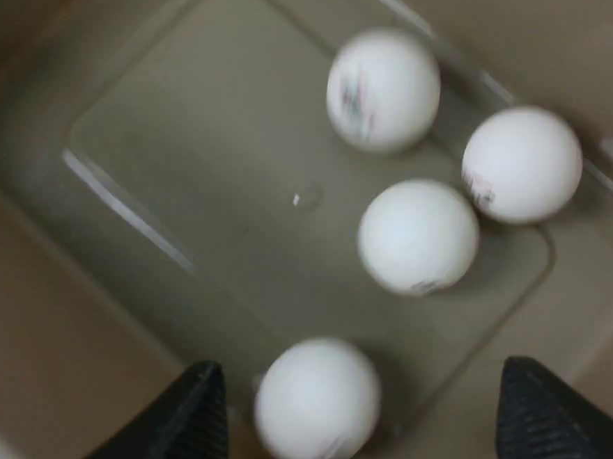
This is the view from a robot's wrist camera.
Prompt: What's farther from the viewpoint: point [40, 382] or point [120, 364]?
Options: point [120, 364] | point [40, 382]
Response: point [120, 364]

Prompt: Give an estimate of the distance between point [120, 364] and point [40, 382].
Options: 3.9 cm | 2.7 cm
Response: 3.9 cm

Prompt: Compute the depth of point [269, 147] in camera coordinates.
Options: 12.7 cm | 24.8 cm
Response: 24.8 cm

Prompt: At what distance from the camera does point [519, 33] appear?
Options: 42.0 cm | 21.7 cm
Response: 21.7 cm

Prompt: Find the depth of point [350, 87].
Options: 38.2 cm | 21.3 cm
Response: 21.3 cm

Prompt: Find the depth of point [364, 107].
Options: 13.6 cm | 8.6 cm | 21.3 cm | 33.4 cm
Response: 21.3 cm

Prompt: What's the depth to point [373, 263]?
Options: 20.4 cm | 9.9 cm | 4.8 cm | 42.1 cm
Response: 20.4 cm

